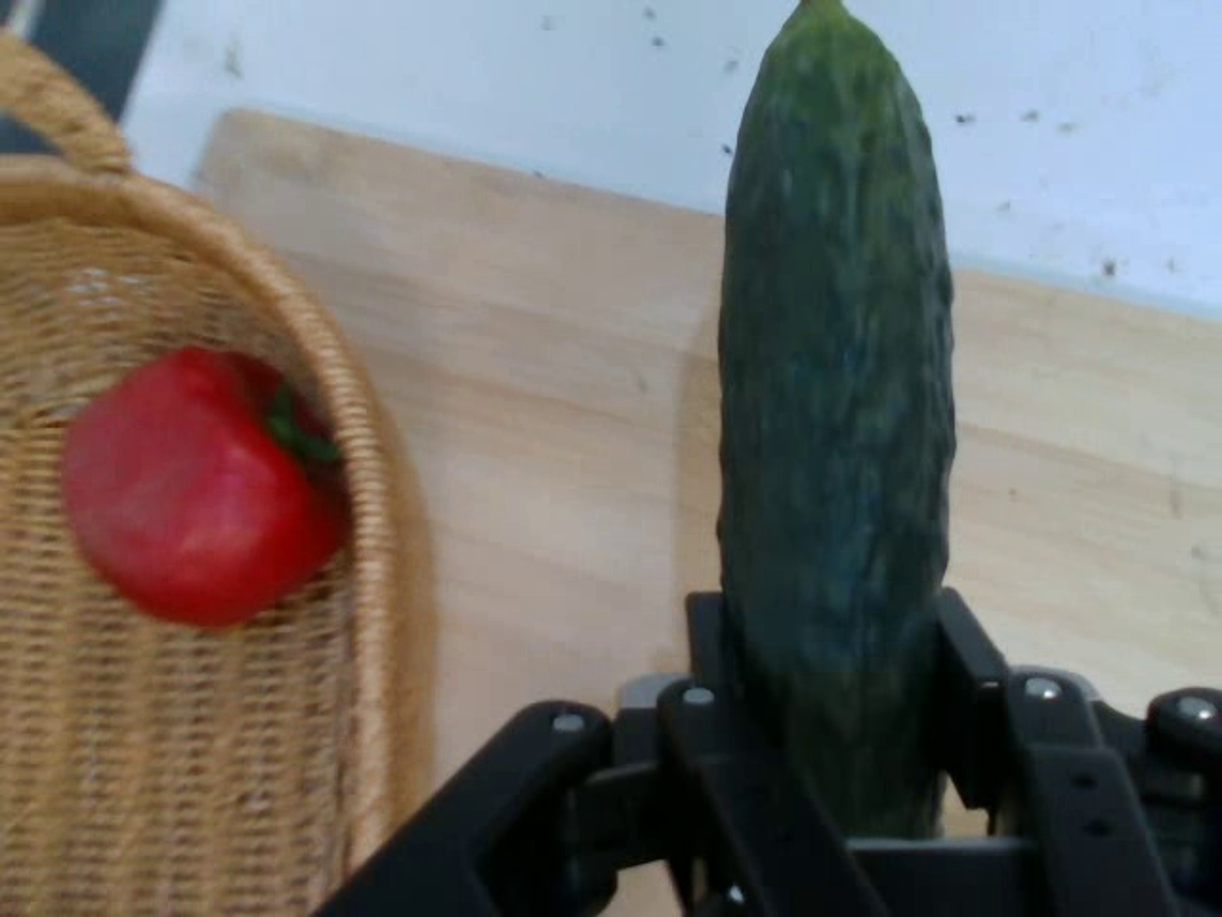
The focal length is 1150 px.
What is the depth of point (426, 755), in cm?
33.9
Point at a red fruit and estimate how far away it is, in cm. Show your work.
Position in the image: (191, 488)
Edges: (120, 382), (283, 596)
Span in pixels = sqrt((283 - 120)^2 + (596 - 382)^2) = 269 px
Real span ≈ 7.1 cm
Depth = focal length * real span / span in pixels = 1150 * 7.1 / 269 = 30.4 cm
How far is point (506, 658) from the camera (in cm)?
34.2
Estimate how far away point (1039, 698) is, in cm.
13.3
